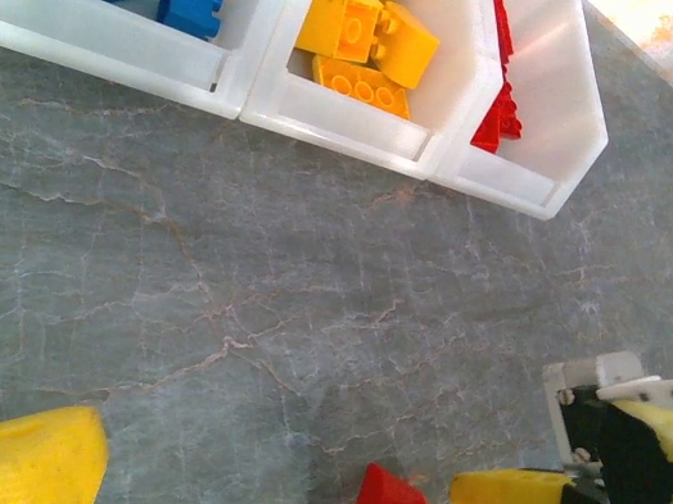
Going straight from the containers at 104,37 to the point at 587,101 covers 30.3 cm.
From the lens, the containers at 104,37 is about 19.8 cm away.
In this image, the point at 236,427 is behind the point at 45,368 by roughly 3.5 cm.
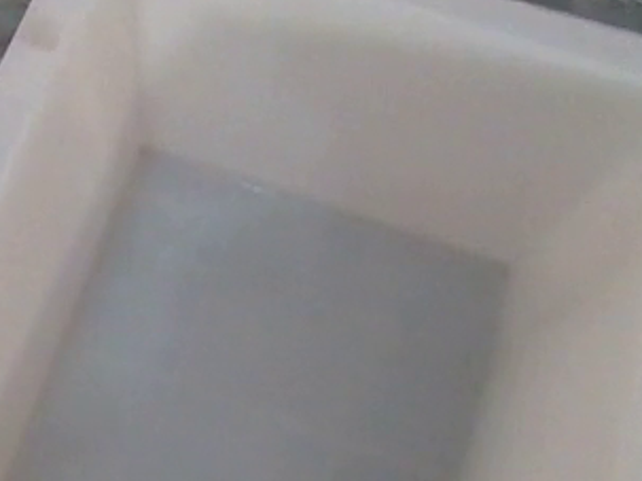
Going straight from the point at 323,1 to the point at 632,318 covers 7.5 cm.
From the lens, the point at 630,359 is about 13.7 cm away.
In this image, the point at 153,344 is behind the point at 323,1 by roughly 4.2 cm.
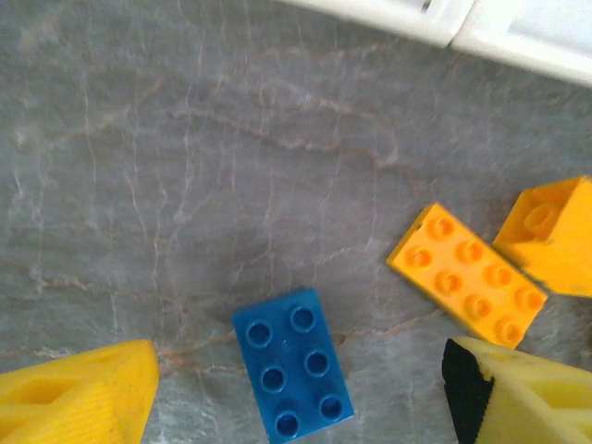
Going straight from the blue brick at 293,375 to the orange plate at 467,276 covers 8.2 cm.
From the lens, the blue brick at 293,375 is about 12.7 cm away.
